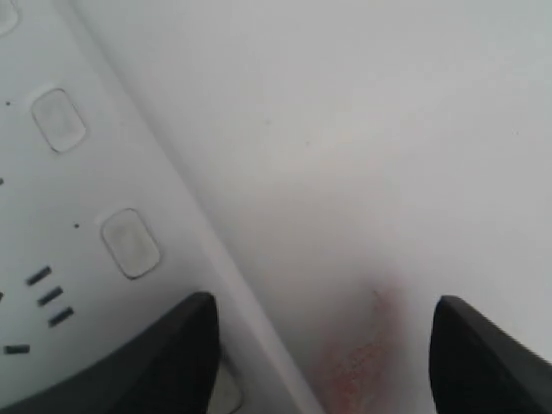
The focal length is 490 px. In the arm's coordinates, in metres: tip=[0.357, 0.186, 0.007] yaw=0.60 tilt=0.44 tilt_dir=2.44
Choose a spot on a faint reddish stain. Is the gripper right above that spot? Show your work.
Faint reddish stain: pixel (355, 371)
Spot straight below the gripper: (331, 341)
Gap right in the image ≈ 0.008 m
Gap up in the image ≈ -0.008 m
Image right, in the arm's axes = (cos(yaw), sin(yaw)) = (cos(0.60), sin(0.60)) = (0.825, 0.565)
Image up, in the arm's axes = (-sin(yaw), cos(yaw)) = (-0.565, 0.825)
Move = gap right × image right + gap up × image up = 0.008 × (0.825, 0.565) + (-0.008) × (-0.565, 0.825) = (0.011, -0.002) m
Goal = tip + move = (0.357, 0.186) + (0.011, -0.002) = (0.368, 0.184) m
Length of the move = √(0.011² + (-0.002)²) = 0.011 m
Lined up (within 0.02 m)? 0.011 < 0.02, so yes
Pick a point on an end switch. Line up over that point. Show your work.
End switch: pixel (225, 393)
Spot straight below the gripper: (331, 341)
Gap right in the image ≈ -0.023 m
Gap up in the image ≈ -0.009 m
Image right, in the arm's axes = (cos(yaw), sin(yaw)) = (cos(0.60), sin(0.60)) = (0.825, 0.565)
Image up, in the arm's axes = (-sin(yaw), cos(yaw)) = (-0.565, 0.825)
Move = gap right × image right + gap up × image up = -0.023 × (0.825, 0.565) + (-0.009) × (-0.565, 0.825) = (-0.014, -0.020) m
Goal = tip + move = (0.357, 0.186) + (-0.014, -0.020) = (0.343, 0.166) m
Length of the move = √((-0.014)² + (-0.020)²) = 0.024 m
Lined up before moving (within 0.02 m)? 0.024 ≥ 0.02, so no
